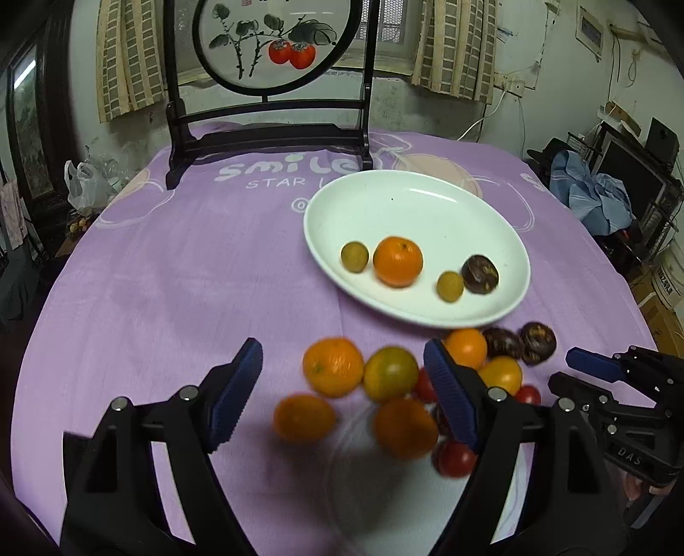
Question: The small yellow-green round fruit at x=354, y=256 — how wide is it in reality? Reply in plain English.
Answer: I'd estimate 1.0 in.

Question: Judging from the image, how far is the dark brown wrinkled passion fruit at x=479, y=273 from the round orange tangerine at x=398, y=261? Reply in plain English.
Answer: approx 3.4 in

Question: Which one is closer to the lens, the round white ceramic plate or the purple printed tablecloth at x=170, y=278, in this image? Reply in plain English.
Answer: Pretty sure it's the purple printed tablecloth.

